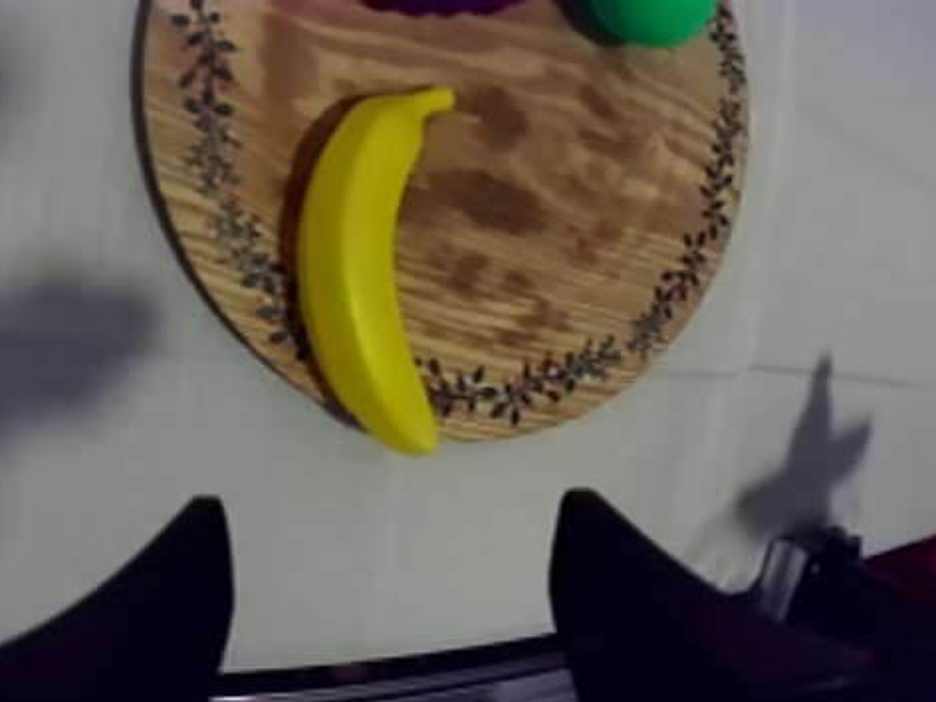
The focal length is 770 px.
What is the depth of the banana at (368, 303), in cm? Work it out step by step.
Real span ≈ 13.7 cm
Edges: (363, 427), (379, 96)
Apparent span = √((379 − 363)² + (427 − 96)²) = 331 px
Distance = focal length × real span ÷ apparent span = 770 × 13.7 ÷ 331 = 31.9 cm
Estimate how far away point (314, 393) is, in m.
0.323
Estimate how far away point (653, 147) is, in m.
0.384
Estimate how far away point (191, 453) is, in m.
0.319
